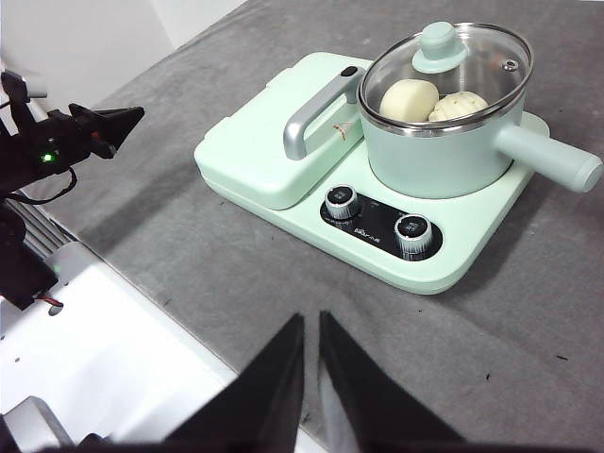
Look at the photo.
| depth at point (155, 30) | 153 cm |
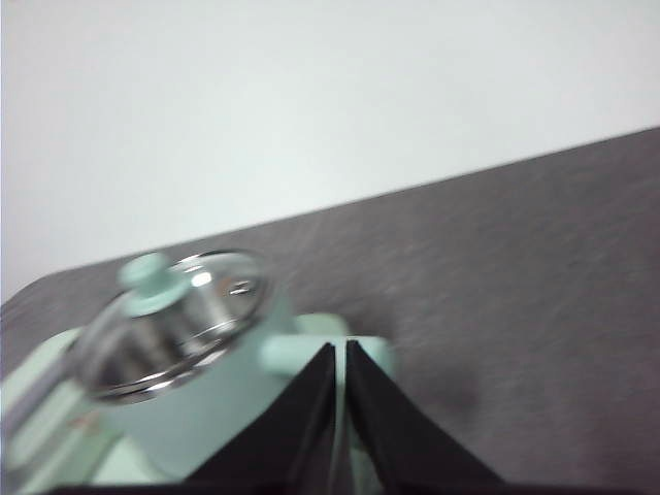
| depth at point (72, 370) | 31 cm |
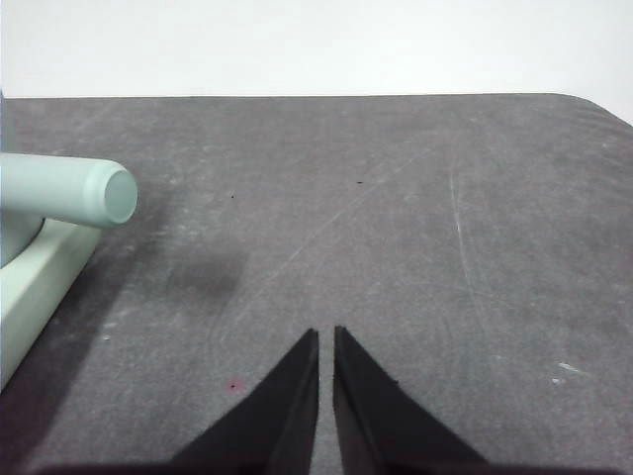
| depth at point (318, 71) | 67 cm |
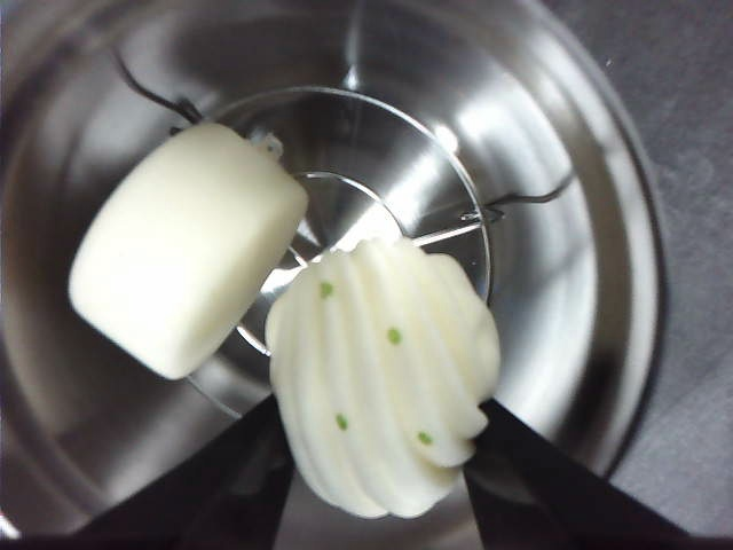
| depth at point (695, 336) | 25 cm |
